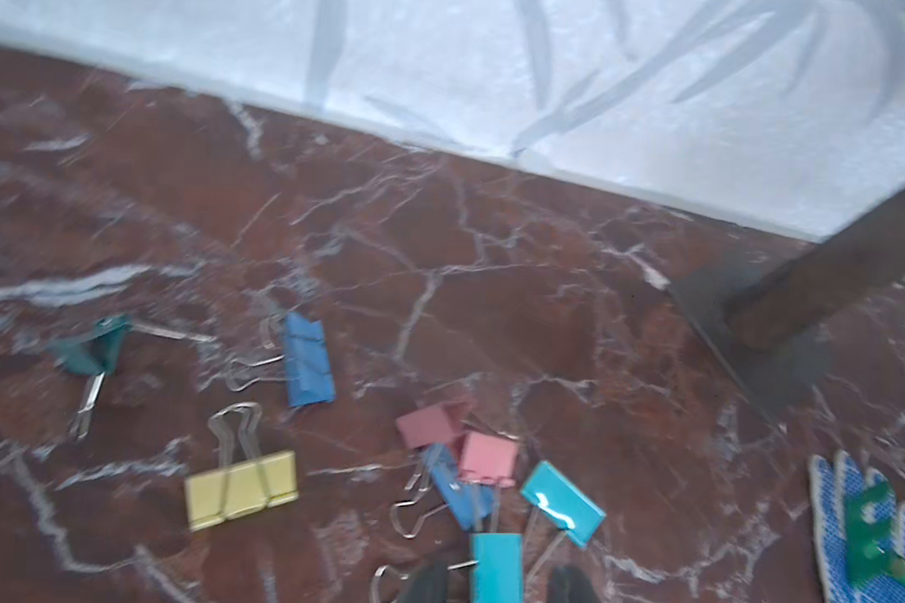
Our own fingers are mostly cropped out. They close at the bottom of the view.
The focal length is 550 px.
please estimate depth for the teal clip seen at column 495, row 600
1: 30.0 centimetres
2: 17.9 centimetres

1

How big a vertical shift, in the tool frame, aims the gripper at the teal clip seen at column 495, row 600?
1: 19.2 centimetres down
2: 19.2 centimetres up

1

